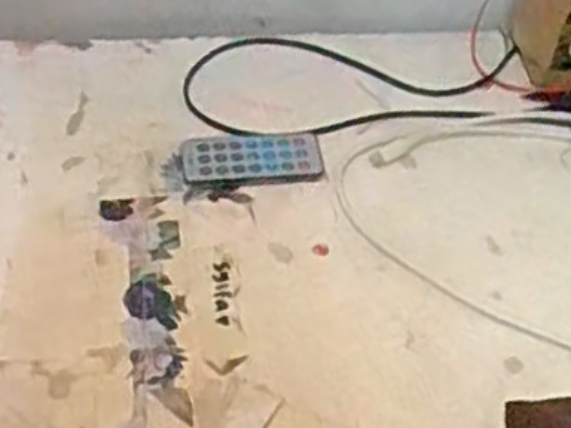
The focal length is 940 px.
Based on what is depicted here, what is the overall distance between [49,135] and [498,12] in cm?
32.3

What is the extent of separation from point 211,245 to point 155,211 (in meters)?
0.04

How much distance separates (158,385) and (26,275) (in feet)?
0.37

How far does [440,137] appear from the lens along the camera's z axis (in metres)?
0.60

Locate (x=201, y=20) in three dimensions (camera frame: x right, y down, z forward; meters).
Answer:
(-0.060, -0.139, 0.681)

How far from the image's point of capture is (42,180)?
57.4 cm

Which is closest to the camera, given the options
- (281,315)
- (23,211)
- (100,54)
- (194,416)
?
(194,416)

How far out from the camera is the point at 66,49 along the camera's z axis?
25.58 inches

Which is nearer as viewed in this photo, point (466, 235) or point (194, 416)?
point (194, 416)

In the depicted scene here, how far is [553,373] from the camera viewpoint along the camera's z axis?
18.71 inches

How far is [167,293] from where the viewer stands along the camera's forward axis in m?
0.50

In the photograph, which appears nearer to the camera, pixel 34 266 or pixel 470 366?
pixel 470 366

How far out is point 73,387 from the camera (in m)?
0.46

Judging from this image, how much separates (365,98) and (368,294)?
158 millimetres

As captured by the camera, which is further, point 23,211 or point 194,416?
point 23,211

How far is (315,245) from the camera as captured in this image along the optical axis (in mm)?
535

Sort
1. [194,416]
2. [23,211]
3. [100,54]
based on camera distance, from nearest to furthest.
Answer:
[194,416]
[23,211]
[100,54]

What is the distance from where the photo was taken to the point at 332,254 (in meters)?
0.53

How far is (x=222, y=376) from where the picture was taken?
466 mm

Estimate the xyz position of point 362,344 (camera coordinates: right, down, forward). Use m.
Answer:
(0.040, 0.068, 0.484)

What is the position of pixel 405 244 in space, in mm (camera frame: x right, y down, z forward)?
(69, 18, 535)

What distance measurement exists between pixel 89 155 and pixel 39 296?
4.51 inches

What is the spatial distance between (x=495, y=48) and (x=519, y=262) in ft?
0.64
